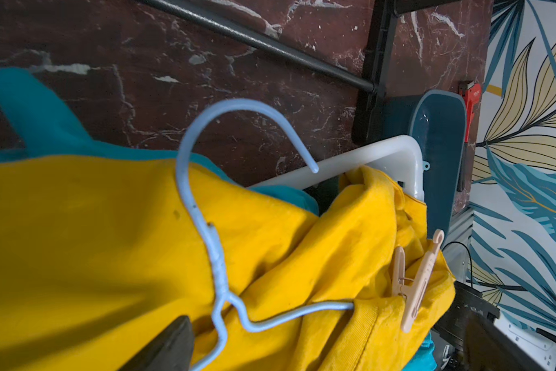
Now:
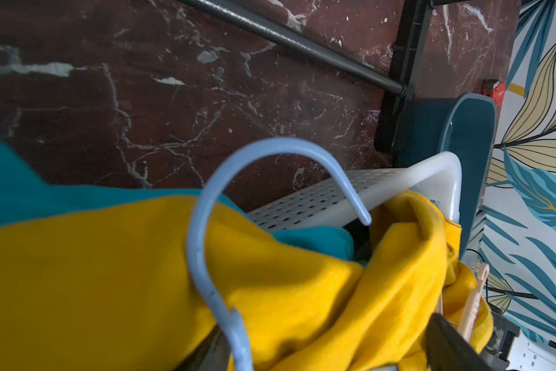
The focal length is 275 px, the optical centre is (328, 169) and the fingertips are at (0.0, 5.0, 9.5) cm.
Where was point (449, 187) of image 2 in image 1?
[411, 168]
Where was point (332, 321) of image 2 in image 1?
[292, 250]
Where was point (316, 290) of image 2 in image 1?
[278, 224]
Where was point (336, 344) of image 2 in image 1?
[294, 267]
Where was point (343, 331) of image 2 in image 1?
[299, 257]
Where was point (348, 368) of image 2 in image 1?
[309, 297]
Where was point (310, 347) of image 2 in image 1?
[275, 268]
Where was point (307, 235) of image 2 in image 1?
[271, 189]
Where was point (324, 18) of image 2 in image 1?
[298, 27]
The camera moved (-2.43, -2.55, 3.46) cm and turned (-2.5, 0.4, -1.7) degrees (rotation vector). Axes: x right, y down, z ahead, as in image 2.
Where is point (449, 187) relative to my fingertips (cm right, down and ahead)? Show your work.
Same point in image 1: (411, 168)
Lens distortion: small
Without the rotation = (411, 168) rotated by (2.5, -0.4, 1.7) degrees = (409, 158)
Parallax in x = 409 - 449 = -40 px
Pixels from centre = 409 - 328 = 81 px
Depth = (focal length * move right - pixels from centre * move ahead) / parallax = (275 * (-2.43) - 81 * 3.46) / (-40) = (-668.25 - 280.26) / (-40) = -948.51 / (-40) = 23.7 cm
Right of the camera: about 10.5 cm
Down from the camera: about 1.4 cm
From the fingertips = (right, down, depth) - fingertips = (10.5, 1.4, 23.7) - (0.0, 5.0, 9.5) = (10.5, -3.6, 14.2) cm
Would closing now pinch that exact spot? no
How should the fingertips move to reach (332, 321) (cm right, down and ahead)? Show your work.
Same point in image 1: (292, 250)
Lens distortion: small
Without the rotation = (292, 250) rotated by (2.5, -0.4, 1.7) degrees = (288, 236)
Parallax in y = 236 - 321 = -85 px
Pixels from centre = 236 - 169 = 67 px
Depth = (focal length * move down - pixels from centre * move ahead) / parallax = (275 * (-2.55) - 67 * 3.46) / (-85) = (-701.25 - 231.82) / (-85) = -933.07 / (-85) = 11.0 cm
Right of the camera: about 0.2 cm
Down from the camera: about 5.7 cm
From the fingertips = (right, down, depth) - fingertips = (0.2, 5.7, 11.0) - (0.0, 5.0, 9.5) = (0.2, 0.7, 1.5) cm
Would closing now pinch that exact spot? maybe
